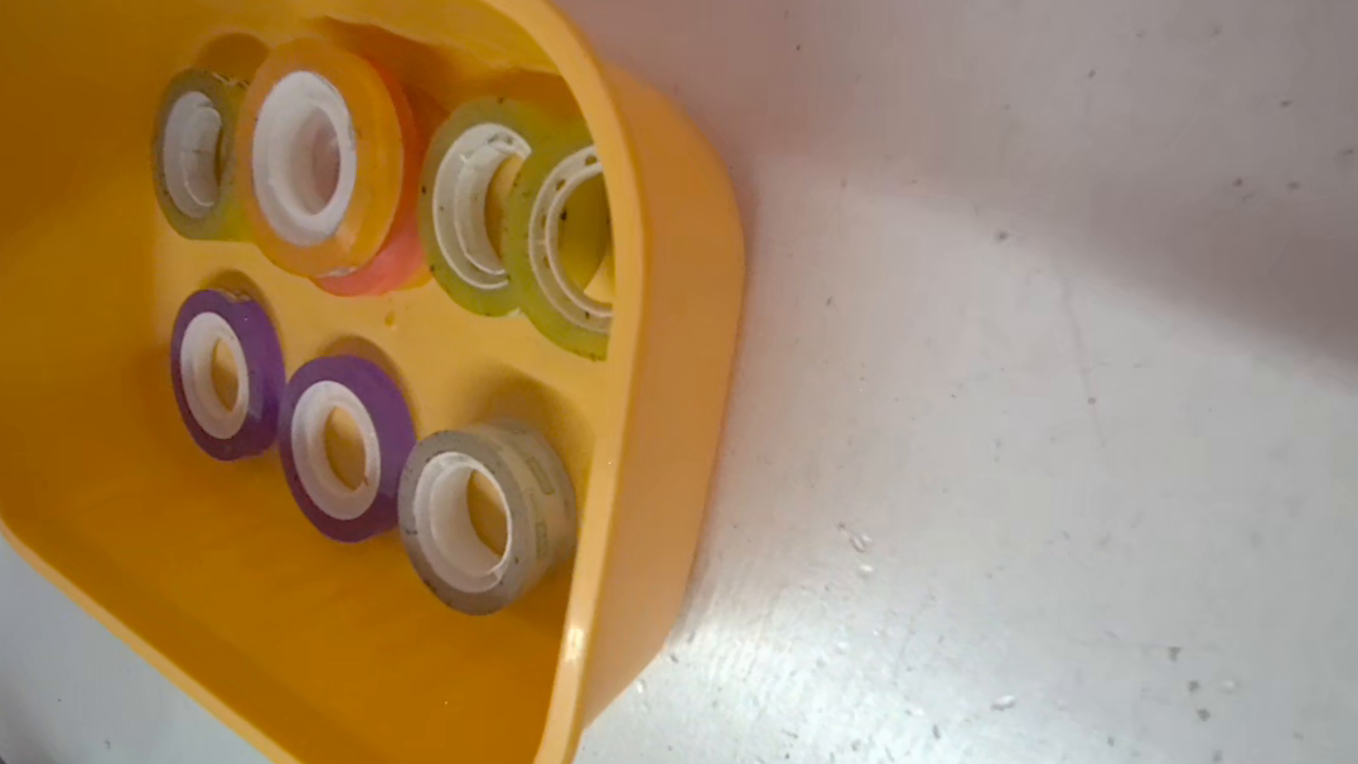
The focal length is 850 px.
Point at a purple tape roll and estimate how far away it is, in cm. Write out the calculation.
Position in the image: (227, 337)
Edges: (226, 294), (226, 459)
Size in the image = 459 - 294 = 165 px
Actual size ≈ 5.3 cm
Depth = focal length × actual size / size in the image = 850 × 5.3 / 165 = 27.3 cm
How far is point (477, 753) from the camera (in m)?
0.20
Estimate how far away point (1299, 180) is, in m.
0.14
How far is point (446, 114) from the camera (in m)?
0.23
